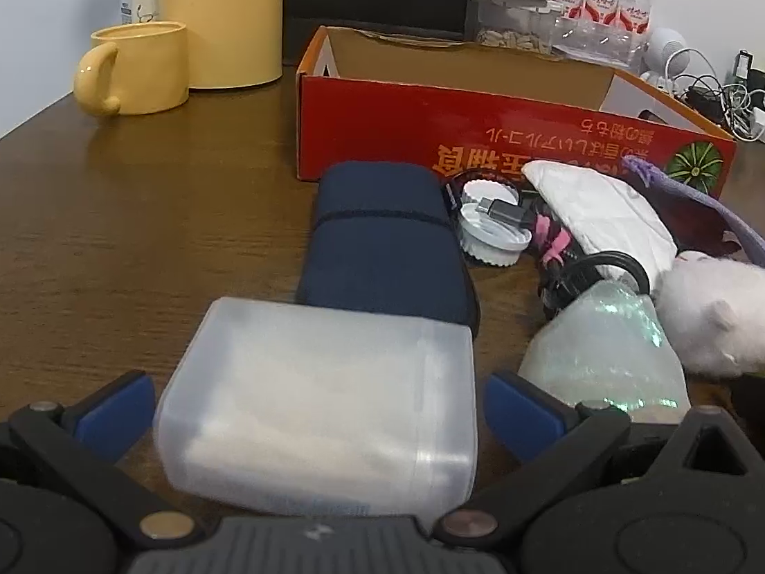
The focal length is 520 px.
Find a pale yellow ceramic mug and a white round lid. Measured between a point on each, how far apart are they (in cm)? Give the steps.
Pale yellow ceramic mug: at (133, 70), depth: about 43.0 cm
White round lid: at (490, 232), depth: about 25.1 cm
Difference across the image: about 29.8 cm
Depth difference = 43.0 - 25.1 = 17.9 cm
Total distance = sqrt(difference across the image^2 + depth difference^2) = sqrt(29.8^2 + 17.9^2) = 34.8 cm
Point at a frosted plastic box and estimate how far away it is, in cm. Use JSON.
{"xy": [290, 408], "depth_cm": 13.0}
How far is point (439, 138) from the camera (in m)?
0.310
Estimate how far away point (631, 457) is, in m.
0.079
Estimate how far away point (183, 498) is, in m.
0.144
